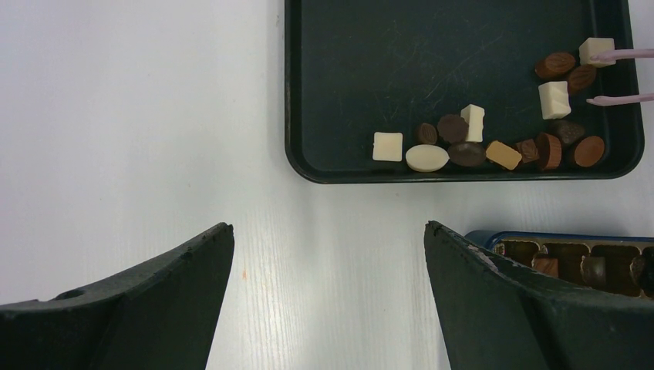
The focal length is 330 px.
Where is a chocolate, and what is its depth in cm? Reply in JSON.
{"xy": [466, 153], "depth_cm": 31.5}
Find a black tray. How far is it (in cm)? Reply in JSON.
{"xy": [393, 61], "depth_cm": 34.4}
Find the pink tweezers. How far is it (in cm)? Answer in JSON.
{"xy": [611, 55], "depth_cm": 31.8}
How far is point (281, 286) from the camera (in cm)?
31.9
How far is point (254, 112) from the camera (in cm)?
33.8
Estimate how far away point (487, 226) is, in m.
0.328
